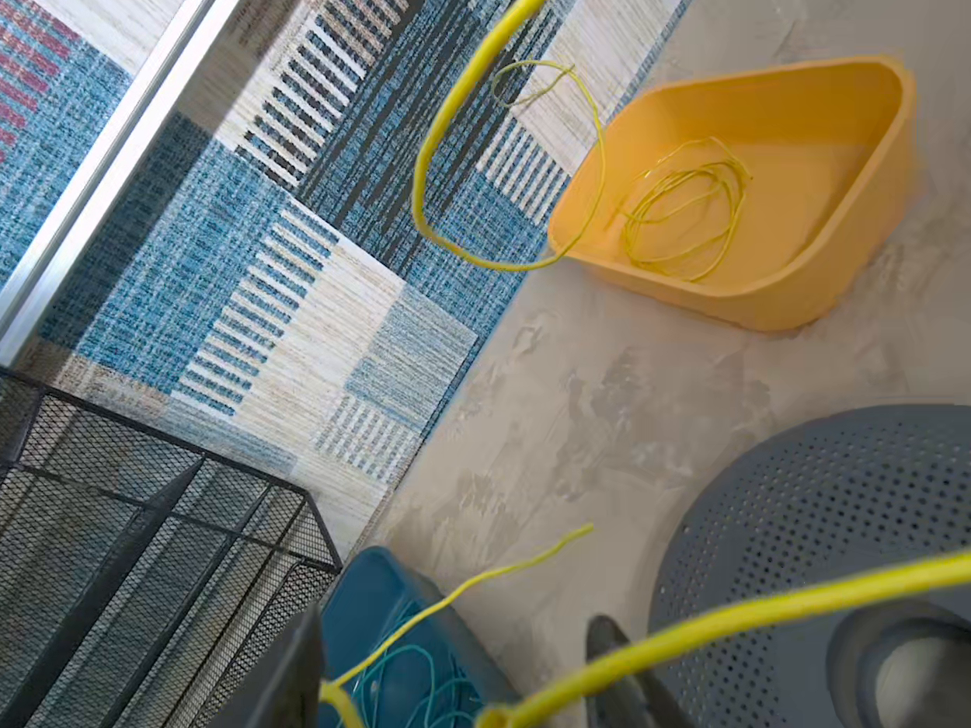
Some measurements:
**If you had to nudge the perforated grey spool into the gripper's reach, which direction, left or right, in the camera frame would you nudge it?**
left

**Should someone push the perforated grey spool rightward, as the camera sees it, to bring it within the gripper's reach?**
no

**Looking at a transparency of this image from the side where it reads correctly, is the yellow bin at (816, 123) to the left or right?**
right

